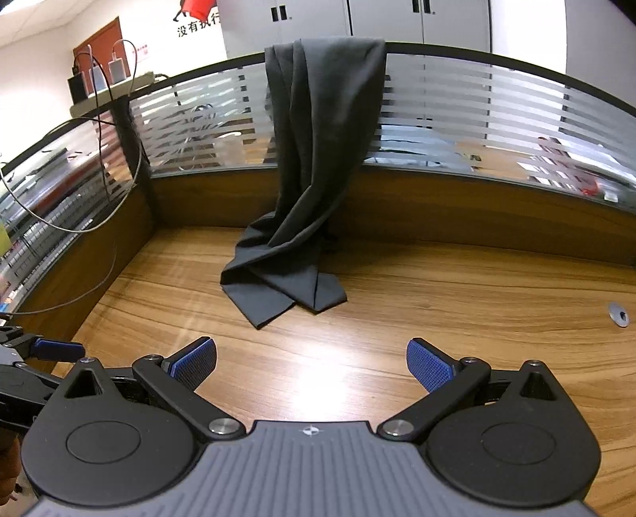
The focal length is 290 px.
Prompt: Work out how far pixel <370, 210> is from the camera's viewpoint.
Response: About 569 millimetres.

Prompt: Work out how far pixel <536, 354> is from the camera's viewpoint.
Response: About 356 millimetres.

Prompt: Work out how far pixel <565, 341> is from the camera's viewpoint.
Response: About 353 millimetres.

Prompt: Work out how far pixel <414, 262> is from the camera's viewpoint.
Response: About 535 millimetres.

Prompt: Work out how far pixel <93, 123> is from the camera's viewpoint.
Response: About 469 millimetres.

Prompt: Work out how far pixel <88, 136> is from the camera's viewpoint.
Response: About 472 millimetres.

